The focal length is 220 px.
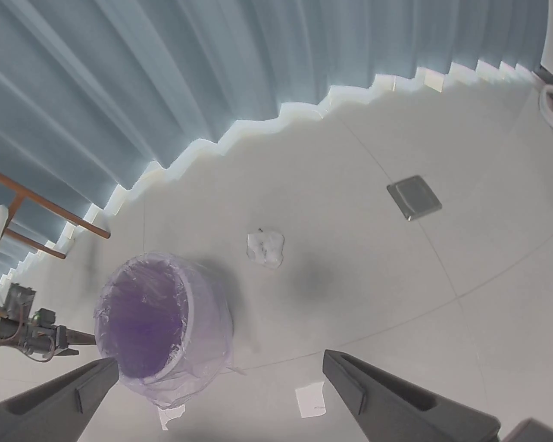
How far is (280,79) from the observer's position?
0.71m

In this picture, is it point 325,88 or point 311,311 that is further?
point 325,88

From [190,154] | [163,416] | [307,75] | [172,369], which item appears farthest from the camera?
[190,154]

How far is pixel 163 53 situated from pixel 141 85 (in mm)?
137

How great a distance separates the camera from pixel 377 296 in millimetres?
476

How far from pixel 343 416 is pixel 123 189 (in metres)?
1.08

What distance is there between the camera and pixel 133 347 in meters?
0.33

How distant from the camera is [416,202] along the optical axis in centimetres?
56.9

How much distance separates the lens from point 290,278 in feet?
1.75

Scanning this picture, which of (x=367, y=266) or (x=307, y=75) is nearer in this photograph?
(x=367, y=266)

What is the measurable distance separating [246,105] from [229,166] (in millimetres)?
234

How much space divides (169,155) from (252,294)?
0.61 metres

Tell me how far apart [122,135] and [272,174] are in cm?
56.7

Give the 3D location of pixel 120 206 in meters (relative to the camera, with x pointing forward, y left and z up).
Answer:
(0.801, 0.659, 0.078)

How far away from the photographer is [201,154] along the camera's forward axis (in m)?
0.84

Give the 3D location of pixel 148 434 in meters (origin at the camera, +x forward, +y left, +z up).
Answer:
(0.356, 0.309, -0.564)

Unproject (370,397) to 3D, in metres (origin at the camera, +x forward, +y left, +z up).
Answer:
(0.063, -0.037, -0.060)

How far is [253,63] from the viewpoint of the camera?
1.951 feet

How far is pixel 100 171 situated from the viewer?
724 millimetres

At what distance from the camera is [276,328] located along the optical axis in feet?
1.57

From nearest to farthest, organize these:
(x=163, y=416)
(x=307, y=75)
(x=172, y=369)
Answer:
1. (x=172, y=369)
2. (x=163, y=416)
3. (x=307, y=75)

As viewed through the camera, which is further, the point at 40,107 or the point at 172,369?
the point at 40,107

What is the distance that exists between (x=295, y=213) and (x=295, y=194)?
0.208ft
